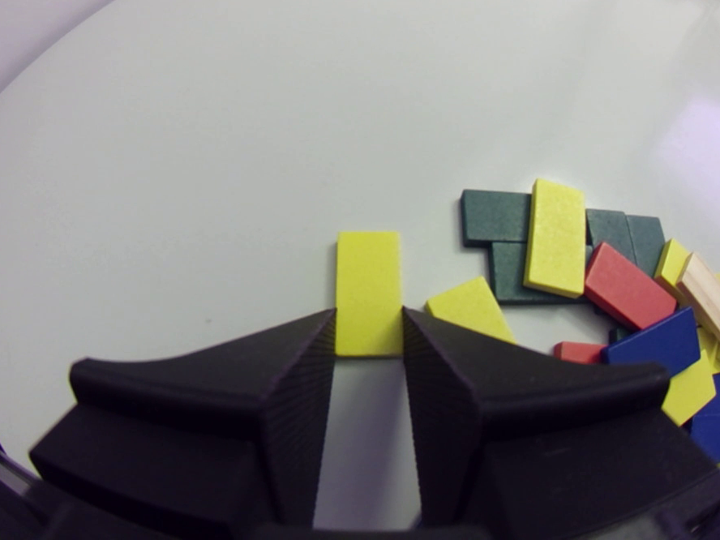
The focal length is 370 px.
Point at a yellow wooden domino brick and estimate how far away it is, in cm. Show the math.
Position in the image: (367, 249)
Opposite edges: (368, 232), (368, 355)
Span in the image = 355 - 232 = 123 px
Physical span ≈ 4.2 cm
Distance from the camera = focal length × physical span / span in the image = 370 × 4.2 / 123 = 12.6 cm
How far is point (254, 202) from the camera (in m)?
0.14
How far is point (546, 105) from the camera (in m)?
0.16
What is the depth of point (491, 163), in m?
0.14
